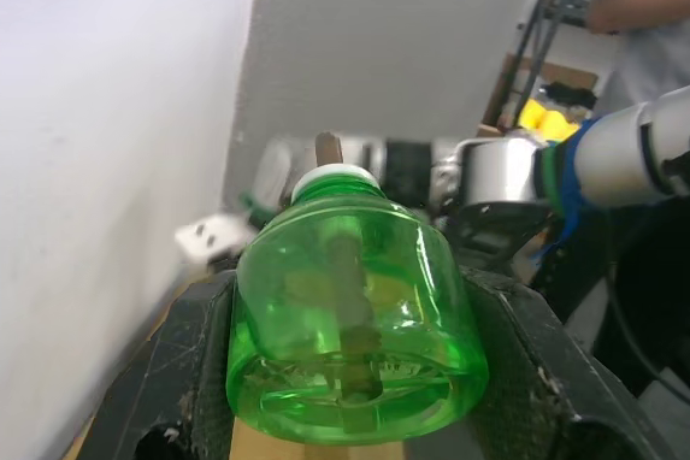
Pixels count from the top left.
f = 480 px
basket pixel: Not found
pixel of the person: (642,17)
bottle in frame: Y
